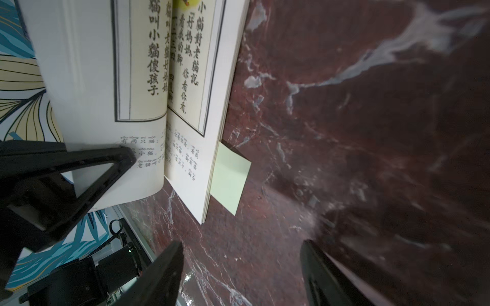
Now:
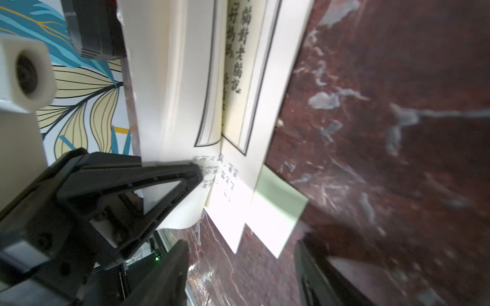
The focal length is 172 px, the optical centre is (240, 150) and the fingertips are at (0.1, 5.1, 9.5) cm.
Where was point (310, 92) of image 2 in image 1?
[245, 76]
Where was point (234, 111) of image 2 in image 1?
[194, 101]
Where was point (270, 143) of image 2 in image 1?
[222, 118]
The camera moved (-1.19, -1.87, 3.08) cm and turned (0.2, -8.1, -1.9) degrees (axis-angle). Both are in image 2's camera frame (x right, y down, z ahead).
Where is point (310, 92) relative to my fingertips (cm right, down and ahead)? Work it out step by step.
Same point in image 1: (245, 76)
Lens distortion: small
With the camera's turn undone = (245, 76) rotated by (-0.2, 8.1, 1.9) degrees = (272, 76)
Parallax in x = 272 - 310 = -38 px
Pixels from centre = 272 - 240 = 32 px
Depth = (focal length * move right - pixels from centre * move ahead) / parallax = (172 * (-1.19) - 32 * 3.08) / (-38) = (-204.68 - 98.56) / (-38) = -303.24 / (-38) = 8.0 cm
Right of the camera ≈ 3.3 cm
Down from the camera ≈ -2.5 cm
From the fingertips = (right, down, depth) - fingertips = (3.3, -2.5, 8.0) - (0.1, 5.1, 9.5) = (3.2, -7.6, -1.5) cm
Between the fingers? no
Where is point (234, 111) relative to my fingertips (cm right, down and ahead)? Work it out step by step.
Same point in image 1: (194, 101)
Lens distortion: small, but non-square pixels can throw off triangulation
Depth by eye ≈ 11.7 cm
Right of the camera ≈ -0.4 cm
Down from the camera ≈ -2.4 cm
From the fingertips = (right, down, depth) - fingertips = (-0.4, -2.4, 11.7) - (0.1, 5.1, 9.5) = (-0.5, -7.5, 2.2) cm
Between the fingers? no
